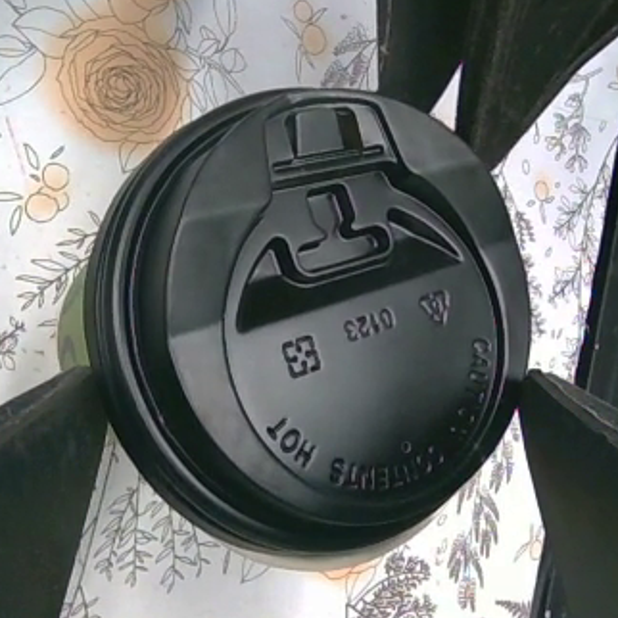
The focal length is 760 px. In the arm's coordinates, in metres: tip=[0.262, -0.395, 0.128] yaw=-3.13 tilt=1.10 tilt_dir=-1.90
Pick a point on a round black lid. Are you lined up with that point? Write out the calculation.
Round black lid: pixel (317, 294)
Going straight down, the gripper lands at: (313, 387)
Offset right in the picture ≈ -0.012 m
Offset up in the picture ≈ 0.015 m
Picture right, in the arm's axes = (cos(yaw), sin(yaw)) = (cos(-3.13), sin(-3.13)) = (-1.000, -0.012)
Picture up, in the arm's axes = (-sin(yaw), cos(yaw)) = (0.012, -1.000)
Move = offset right × picture right + offset up × picture up = -0.012 × (-1.000, -0.012) + 0.015 × (0.012, -1.000) = (0.012, -0.015) m
Target = tip + move = (0.262, -0.395) + (0.012, -0.015) = (0.274, -0.410) m
Distance to move = √(0.012² + (-0.015)²) = 0.019 m
Lined up (within 0.02 m)? 0.019 < 0.02, so yes
